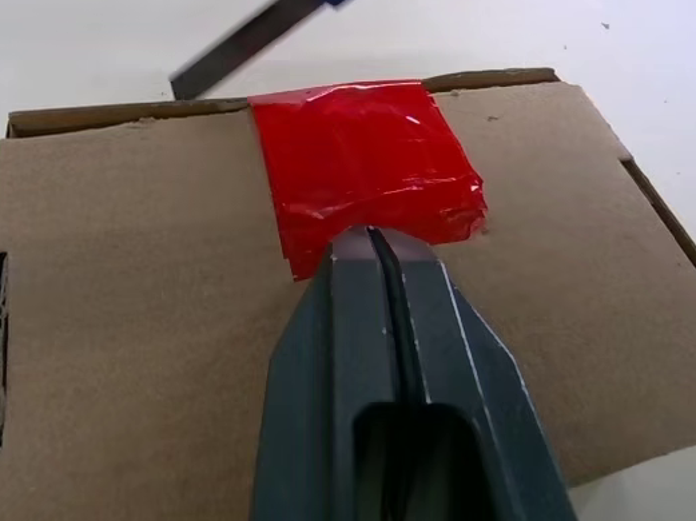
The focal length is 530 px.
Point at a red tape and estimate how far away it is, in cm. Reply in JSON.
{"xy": [366, 171], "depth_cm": 11.2}
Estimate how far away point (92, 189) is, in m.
0.107
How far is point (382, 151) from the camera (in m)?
0.116
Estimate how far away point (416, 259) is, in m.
0.076
